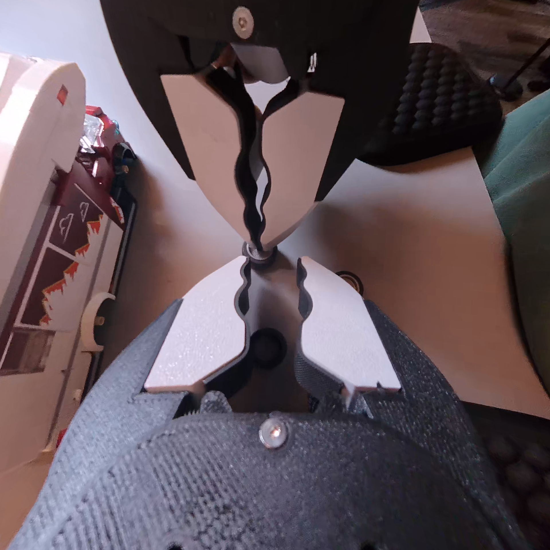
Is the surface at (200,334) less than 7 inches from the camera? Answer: yep
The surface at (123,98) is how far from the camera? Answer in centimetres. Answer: 19.2 centimetres
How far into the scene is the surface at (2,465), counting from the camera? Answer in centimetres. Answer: 7.8 centimetres
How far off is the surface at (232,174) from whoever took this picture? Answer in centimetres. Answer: 10.2 centimetres
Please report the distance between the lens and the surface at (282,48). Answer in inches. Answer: 2.6 inches
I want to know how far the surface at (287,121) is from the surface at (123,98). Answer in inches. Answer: 7.7 inches
